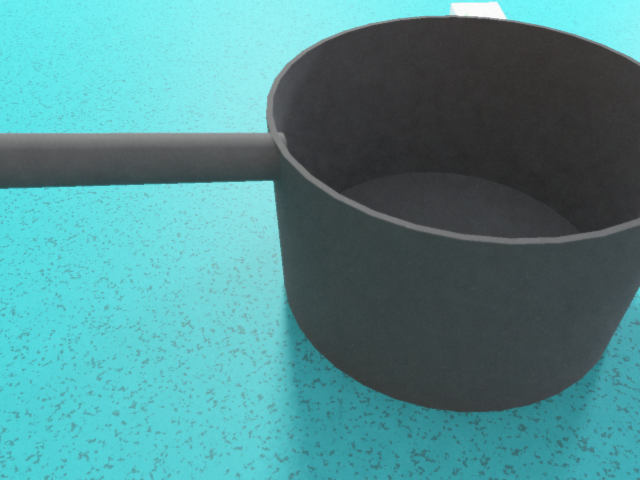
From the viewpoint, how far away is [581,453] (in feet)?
0.93

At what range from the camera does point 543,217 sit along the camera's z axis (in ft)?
1.31

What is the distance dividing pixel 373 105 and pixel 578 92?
0.12m

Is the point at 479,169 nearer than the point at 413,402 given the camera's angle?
No

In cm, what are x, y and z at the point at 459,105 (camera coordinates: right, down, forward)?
(9.1, -8.8, 40.0)

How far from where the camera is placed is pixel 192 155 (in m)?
0.26

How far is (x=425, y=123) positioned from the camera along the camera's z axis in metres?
0.41

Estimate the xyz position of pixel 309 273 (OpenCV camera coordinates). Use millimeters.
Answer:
(-5, 16, 290)

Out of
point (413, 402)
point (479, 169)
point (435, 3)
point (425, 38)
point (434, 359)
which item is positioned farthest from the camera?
point (435, 3)

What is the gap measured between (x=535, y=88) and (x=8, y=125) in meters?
0.40

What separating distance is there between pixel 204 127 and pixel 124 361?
0.23 m

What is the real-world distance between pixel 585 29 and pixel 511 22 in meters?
0.31

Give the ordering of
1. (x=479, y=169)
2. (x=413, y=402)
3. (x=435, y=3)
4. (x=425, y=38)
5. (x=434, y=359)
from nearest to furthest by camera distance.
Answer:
(x=434, y=359)
(x=413, y=402)
(x=425, y=38)
(x=479, y=169)
(x=435, y=3)

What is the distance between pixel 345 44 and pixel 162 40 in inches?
12.50

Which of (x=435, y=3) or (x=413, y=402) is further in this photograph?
(x=435, y=3)

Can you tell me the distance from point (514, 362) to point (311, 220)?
0.11 m

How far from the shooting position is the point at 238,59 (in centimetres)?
57.6

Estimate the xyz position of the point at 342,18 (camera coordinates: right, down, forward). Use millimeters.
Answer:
(24, -231, 642)

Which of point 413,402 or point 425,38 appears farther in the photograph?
point 425,38

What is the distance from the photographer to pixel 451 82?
0.39 m

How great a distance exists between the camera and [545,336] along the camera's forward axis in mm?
261

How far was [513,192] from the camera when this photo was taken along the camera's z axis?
1.374ft

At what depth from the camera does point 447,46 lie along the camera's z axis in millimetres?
375
